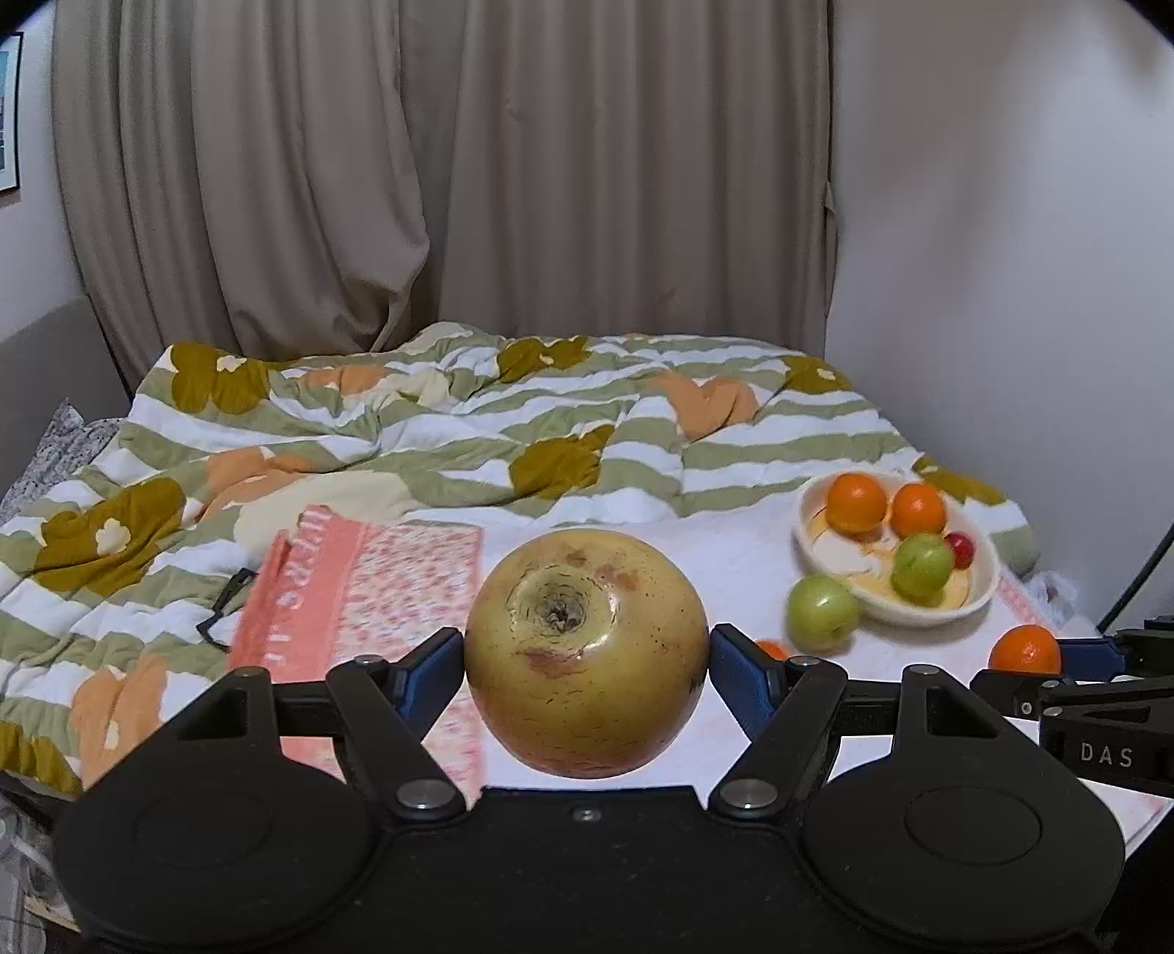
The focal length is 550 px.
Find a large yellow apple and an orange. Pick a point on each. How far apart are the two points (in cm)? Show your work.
Large yellow apple: pixel (585, 653), depth ≈ 12.2 cm
Orange: pixel (1023, 649), depth ≈ 16.8 cm
Gap in the image plane ≈ 18.3 cm
Depth gap = 16.8 - 12.2 = 4.6 cm
Straight-line distance = sqrt(gap in the image plane^2 + depth gap^2) = sqrt(18.3^2 + 4.6^2) = 18.9 cm
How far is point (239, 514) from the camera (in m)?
0.72
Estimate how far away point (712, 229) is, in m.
1.35
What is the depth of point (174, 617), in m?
0.60
